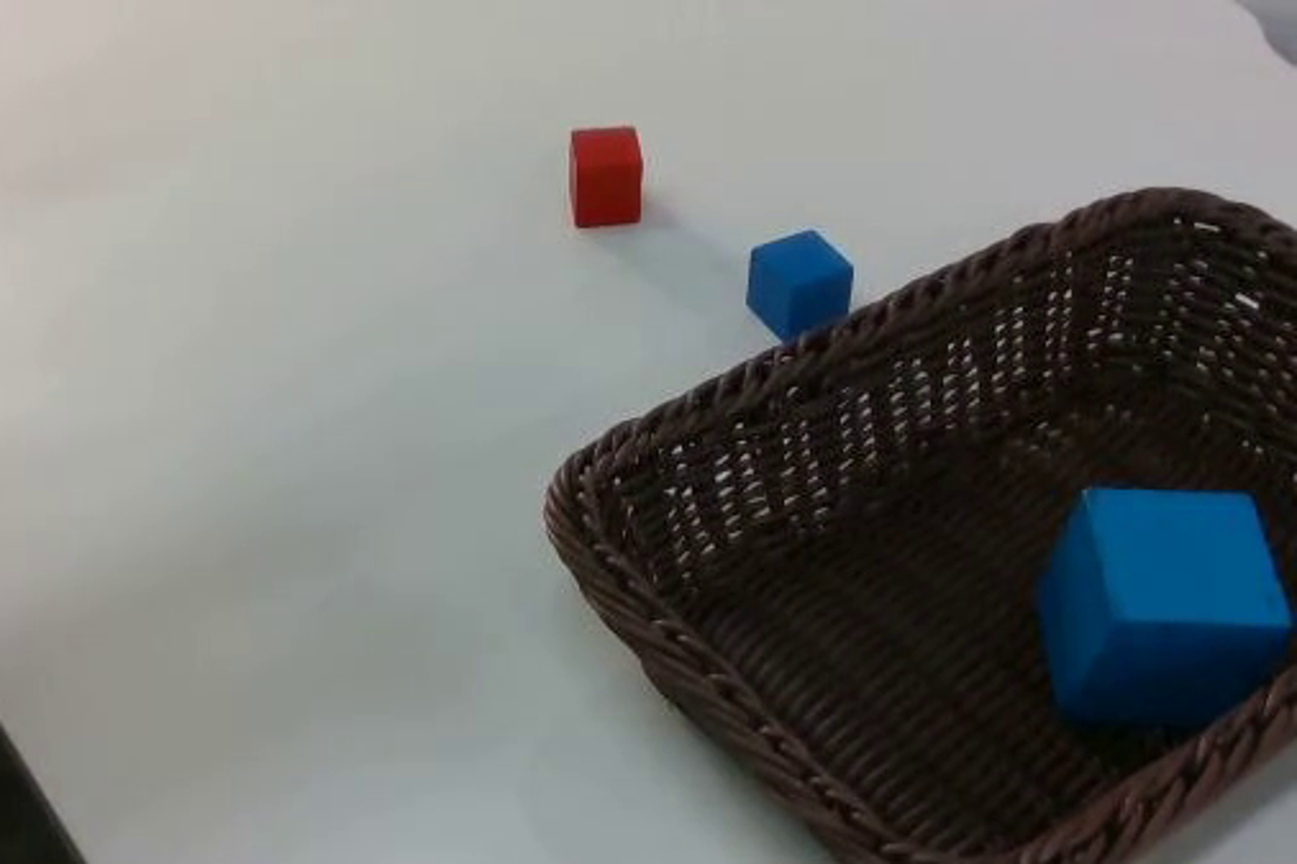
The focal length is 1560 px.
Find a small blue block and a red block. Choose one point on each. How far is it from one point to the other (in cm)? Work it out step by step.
Small blue block: at (798, 293), depth ≈ 60.3 cm
Red block: at (606, 157), depth ≈ 66.0 cm
Difference in the image plane ≈ 9.9 cm
Depth difference = 66.0 - 60.3 = 5.7 cm
Distance = √(difference in the image plane² + depth difference²) = √(9.9² + 5.7²) = 11.4 cm
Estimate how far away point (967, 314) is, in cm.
52.7
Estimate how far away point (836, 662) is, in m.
0.494
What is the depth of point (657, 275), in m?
0.654
